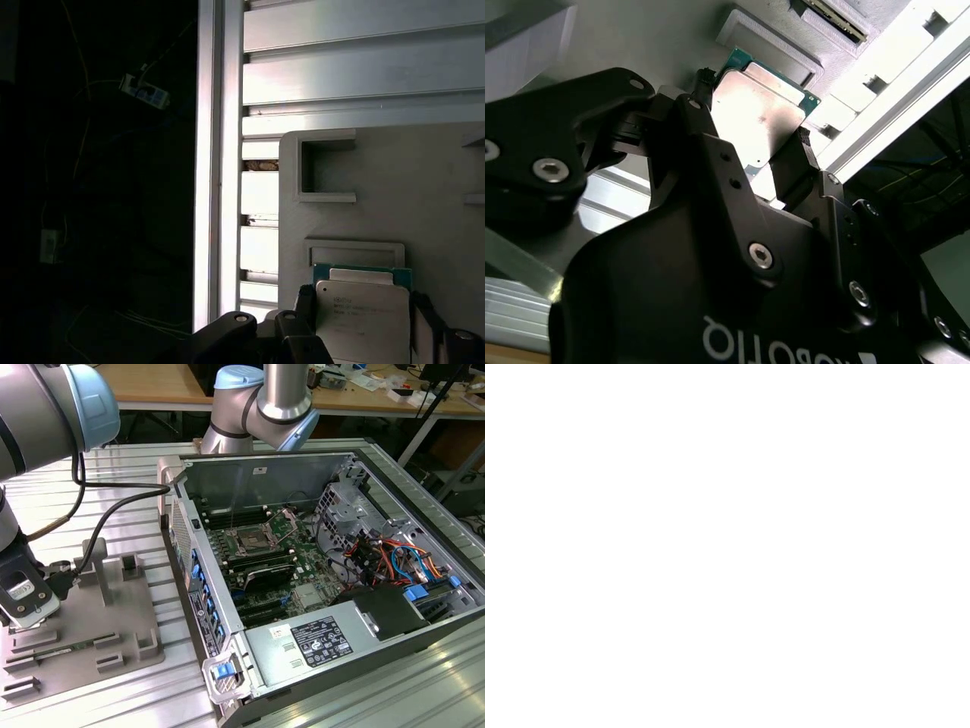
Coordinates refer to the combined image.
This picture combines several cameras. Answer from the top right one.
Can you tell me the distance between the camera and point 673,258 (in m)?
0.07

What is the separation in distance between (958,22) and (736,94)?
0.424ft

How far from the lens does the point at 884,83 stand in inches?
7.31

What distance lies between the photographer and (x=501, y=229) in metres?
0.06

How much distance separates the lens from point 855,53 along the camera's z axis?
0.459 feet

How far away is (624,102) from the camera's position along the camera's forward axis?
0.10m

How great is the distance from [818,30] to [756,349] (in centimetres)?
13.6

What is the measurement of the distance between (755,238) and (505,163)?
57mm

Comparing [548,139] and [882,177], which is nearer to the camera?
[548,139]

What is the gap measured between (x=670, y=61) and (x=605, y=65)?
0.04 meters

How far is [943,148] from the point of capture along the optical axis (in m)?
0.88

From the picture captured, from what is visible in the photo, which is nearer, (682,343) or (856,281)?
(682,343)

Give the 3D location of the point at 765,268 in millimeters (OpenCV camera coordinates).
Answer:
(9, 20, 68)

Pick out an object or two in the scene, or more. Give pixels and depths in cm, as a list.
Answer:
- cpu (759, 113): 14.8 cm

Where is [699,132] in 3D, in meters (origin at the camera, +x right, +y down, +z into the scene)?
(-0.009, -0.016, 0.104)

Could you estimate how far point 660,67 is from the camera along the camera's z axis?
17.4 cm

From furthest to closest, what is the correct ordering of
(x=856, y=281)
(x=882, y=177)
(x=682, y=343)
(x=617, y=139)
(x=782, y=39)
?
(x=882, y=177) → (x=782, y=39) → (x=617, y=139) → (x=856, y=281) → (x=682, y=343)

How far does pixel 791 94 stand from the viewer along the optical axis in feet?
0.48
